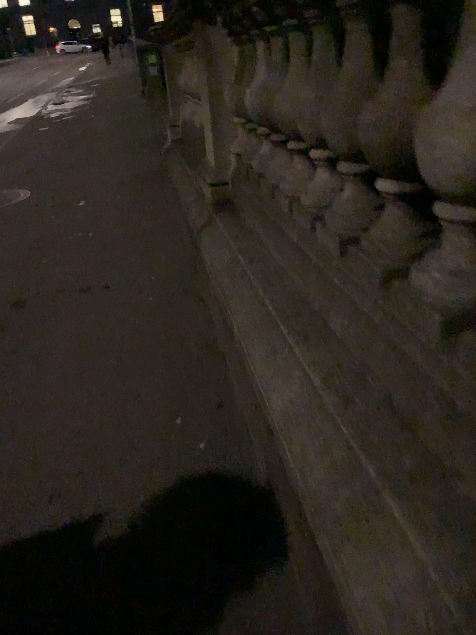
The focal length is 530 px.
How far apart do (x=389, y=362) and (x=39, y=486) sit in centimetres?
134

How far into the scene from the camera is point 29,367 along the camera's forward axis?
2.53 metres

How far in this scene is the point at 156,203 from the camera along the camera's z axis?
15.1 ft

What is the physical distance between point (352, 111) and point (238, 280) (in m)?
1.00

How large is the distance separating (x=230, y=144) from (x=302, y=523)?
2.04m

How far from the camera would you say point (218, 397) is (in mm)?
2170

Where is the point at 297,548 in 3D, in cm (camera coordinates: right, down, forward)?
(15, 59, 130)

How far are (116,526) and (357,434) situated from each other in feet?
3.12

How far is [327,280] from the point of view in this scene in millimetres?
1498

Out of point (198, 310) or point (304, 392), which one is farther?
point (198, 310)

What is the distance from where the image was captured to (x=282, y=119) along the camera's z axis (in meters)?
1.85

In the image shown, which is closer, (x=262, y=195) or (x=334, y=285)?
(x=334, y=285)

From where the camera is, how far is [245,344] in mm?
1776

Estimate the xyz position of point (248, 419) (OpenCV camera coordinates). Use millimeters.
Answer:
(40, 390, 1888)

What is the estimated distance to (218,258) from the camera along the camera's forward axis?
97.0 inches

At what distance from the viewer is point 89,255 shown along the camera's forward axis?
3736 millimetres

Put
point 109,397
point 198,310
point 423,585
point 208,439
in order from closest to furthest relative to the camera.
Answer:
point 423,585, point 208,439, point 109,397, point 198,310

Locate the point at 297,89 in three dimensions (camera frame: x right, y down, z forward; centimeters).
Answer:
(20, -73, 174)

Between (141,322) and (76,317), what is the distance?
1.34ft

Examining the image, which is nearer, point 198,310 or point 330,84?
point 330,84

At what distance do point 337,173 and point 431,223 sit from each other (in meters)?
0.56

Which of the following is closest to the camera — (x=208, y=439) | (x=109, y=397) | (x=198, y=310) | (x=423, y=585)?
(x=423, y=585)

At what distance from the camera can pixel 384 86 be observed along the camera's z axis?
1.18m
